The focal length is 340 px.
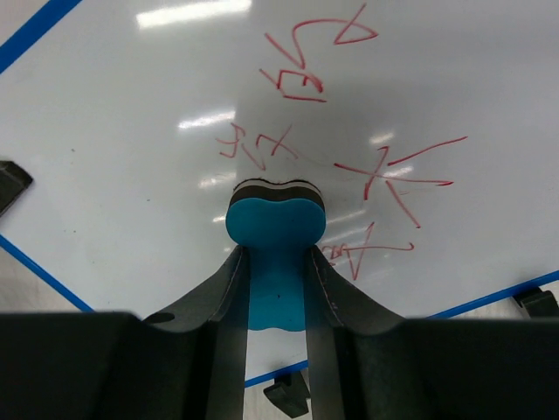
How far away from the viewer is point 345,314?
7.7 centimetres

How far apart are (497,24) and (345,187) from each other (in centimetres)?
7.9

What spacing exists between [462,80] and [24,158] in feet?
0.593

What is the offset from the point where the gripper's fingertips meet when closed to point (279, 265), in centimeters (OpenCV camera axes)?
(0.1, 0.4, -0.1)

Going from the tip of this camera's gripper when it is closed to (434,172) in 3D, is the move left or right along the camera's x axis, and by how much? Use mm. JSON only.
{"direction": "right", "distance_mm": 68}

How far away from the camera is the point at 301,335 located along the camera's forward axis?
0.661 ft

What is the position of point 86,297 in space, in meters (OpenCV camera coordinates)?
(-0.107, 0.046, 0.187)

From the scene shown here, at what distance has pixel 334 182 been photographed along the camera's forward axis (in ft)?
0.490

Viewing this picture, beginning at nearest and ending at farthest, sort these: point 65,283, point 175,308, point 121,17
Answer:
point 175,308 → point 121,17 → point 65,283

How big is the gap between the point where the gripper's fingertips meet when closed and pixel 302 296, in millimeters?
25

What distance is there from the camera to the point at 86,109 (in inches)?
5.24

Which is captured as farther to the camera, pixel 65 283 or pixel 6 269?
pixel 6 269

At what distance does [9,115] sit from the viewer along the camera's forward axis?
5.28 inches

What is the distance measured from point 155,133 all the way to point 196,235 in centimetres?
5.2

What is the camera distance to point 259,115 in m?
0.134

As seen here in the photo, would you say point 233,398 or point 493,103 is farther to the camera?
point 493,103

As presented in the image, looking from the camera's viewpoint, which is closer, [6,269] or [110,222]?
[110,222]

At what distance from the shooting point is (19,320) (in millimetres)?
35

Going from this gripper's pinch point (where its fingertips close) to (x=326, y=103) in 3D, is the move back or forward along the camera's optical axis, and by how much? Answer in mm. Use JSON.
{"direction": "back", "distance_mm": 18}

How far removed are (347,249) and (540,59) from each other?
10.6 cm

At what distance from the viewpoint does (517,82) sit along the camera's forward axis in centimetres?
12.6

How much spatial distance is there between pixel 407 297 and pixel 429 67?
0.117 m

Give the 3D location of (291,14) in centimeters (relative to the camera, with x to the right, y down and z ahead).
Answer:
(0.4, -6.8, 11.5)

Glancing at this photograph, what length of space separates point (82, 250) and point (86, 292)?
0.097ft

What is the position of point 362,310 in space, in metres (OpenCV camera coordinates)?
(0.019, 0.022, 0.080)

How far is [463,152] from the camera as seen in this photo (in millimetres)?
141

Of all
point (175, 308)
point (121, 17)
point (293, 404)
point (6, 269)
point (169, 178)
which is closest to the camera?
point (175, 308)
